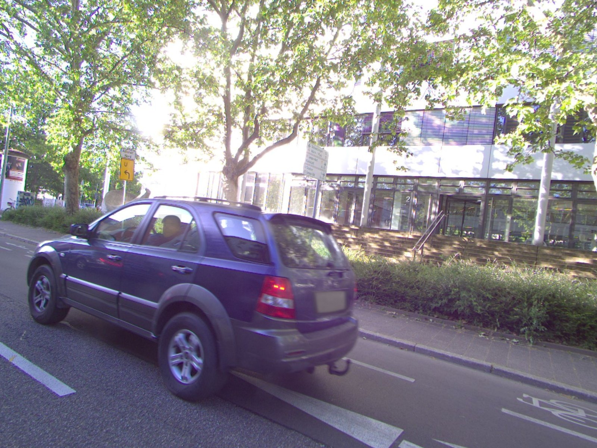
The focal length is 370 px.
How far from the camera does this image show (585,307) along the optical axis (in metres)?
6.46

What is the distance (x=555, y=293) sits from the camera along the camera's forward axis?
664 cm

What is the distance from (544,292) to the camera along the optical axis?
6.69 metres

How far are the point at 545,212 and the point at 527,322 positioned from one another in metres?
9.53

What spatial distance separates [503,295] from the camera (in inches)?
286

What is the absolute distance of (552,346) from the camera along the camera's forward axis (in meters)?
6.48

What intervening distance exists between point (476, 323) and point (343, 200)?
2586 cm

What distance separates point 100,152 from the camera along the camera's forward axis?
63.0 ft

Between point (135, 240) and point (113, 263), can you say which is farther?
point (135, 240)

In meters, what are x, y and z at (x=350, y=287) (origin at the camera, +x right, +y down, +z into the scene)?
(0.49, 0.58, 3.45)

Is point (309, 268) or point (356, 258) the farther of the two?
point (356, 258)

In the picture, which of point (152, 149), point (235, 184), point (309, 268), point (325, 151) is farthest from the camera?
point (152, 149)

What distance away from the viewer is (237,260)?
3.08 meters

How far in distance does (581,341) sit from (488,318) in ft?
4.99

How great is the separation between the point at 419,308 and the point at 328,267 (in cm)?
552

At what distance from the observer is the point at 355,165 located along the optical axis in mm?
23093

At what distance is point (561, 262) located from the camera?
42.2 ft

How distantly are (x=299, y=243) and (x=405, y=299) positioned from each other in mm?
5863

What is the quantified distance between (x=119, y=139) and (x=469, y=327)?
18.3 m

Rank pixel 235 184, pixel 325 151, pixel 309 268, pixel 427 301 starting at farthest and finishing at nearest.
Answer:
pixel 235 184
pixel 325 151
pixel 427 301
pixel 309 268

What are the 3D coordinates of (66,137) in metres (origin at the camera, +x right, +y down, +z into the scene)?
(-9.94, -3.55, 16.10)

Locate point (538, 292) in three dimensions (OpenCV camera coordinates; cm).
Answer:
(450, 125, 678)

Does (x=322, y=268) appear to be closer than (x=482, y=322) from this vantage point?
Yes
